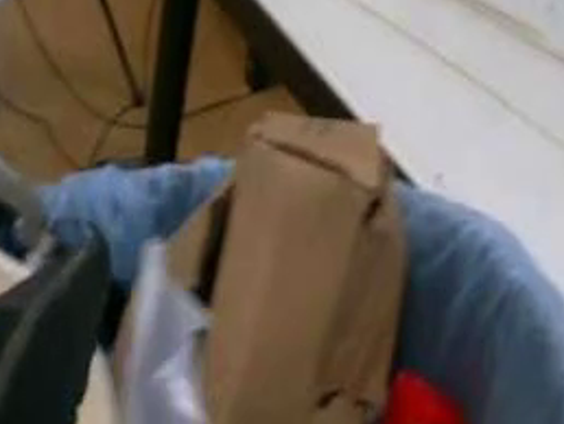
Distance of the spot at pixel (171,274) from the lens in centimetres? No need to be exact. Return JSON.
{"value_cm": 22}
Under 10 centimetres from the camera, the brown cardboard box at pixel (302,298)? Return JSON.
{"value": false}
What is the depth value of the spot at pixel (335,333) in centimetres? No need to be exact. Return JSON.
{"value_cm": 22}
The spot at pixel (455,22) and the spot at pixel (130,22): how much farther off is the second one in centimetres? No need to be exact. Return JSON.
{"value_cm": 170}
Based on this photo, what's the distance between the spot at pixel (154,366) and the brown cardboard box at pixel (302,298) in centimetres? No need to be exact. Return JSON.
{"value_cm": 5}
What's the distance to the spot at pixel (38,55) from the camera position in centimetres? No need to be exact. Return JSON.
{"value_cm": 209}
Estimate depth: the spot at pixel (154,366). In centimetres, please. No need to be exact. Return JSON.
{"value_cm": 20}
What's the camera depth reading for the spot at pixel (479,254) in centimetres? No need to be exact. Return JSON.
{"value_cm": 25}
